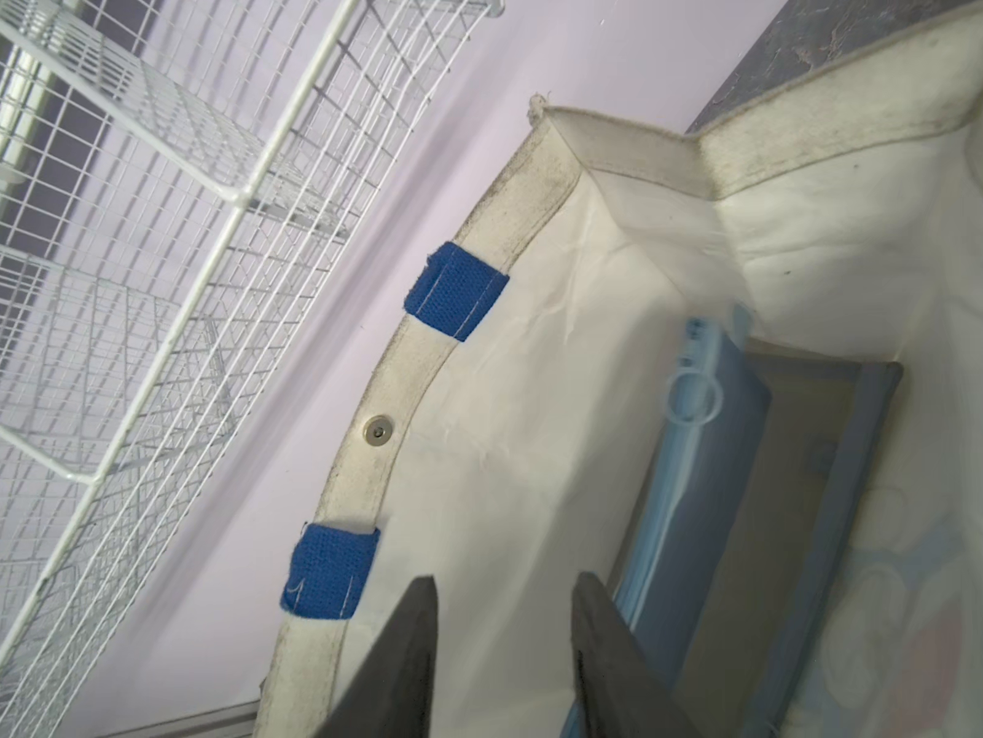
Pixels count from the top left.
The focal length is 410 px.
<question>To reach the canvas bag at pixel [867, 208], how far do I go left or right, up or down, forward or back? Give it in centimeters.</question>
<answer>right: 11.3 cm, up: 7.1 cm and forward: 6.8 cm</answer>
